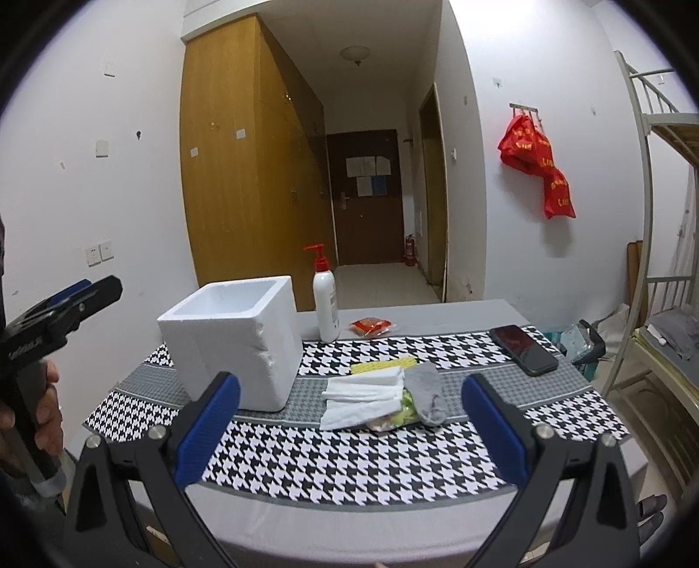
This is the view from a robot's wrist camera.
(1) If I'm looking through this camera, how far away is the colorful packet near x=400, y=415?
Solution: 31.6 cm
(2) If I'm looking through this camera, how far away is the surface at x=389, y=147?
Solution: 343.7 cm
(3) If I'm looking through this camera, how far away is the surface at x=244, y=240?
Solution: 153.7 cm
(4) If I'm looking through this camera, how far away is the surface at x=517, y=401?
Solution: 32.1 cm
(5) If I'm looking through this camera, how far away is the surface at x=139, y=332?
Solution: 109.0 cm
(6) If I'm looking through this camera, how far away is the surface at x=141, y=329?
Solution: 111.1 cm
